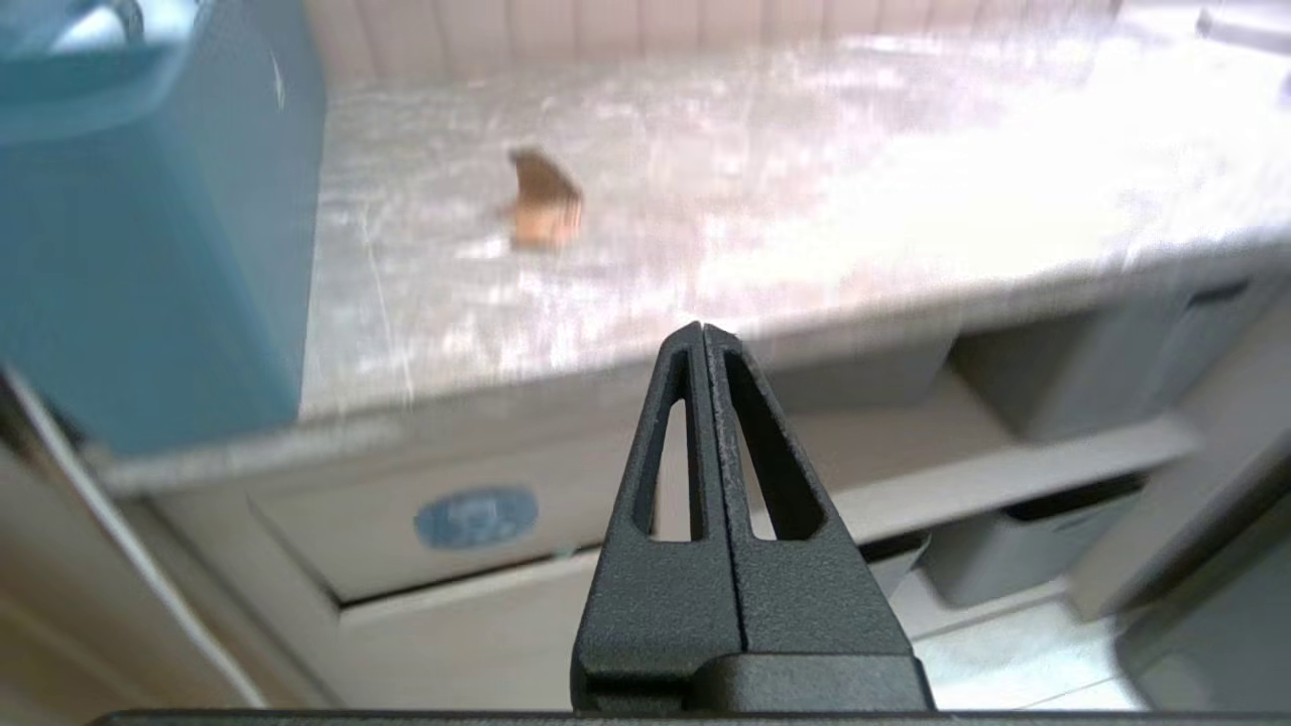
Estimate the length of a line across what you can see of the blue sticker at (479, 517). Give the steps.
Actual span ≈ 9.9 cm
Edges: (415, 529), (536, 507)
Span in the image = √((536 - 415)² + (529 - 507)²) = 123 px
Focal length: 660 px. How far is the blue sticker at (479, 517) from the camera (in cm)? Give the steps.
Depth = focal length × actual span / span in the image = 660 × 9.9 / 123 = 53.1 cm
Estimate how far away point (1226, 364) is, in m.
0.835
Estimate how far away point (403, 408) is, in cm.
37.9
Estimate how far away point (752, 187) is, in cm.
54.8
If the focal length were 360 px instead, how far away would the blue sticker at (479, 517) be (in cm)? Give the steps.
Depth = focal length × actual span / span in the image = 360 × 9.9 / 123 = 29.0 cm
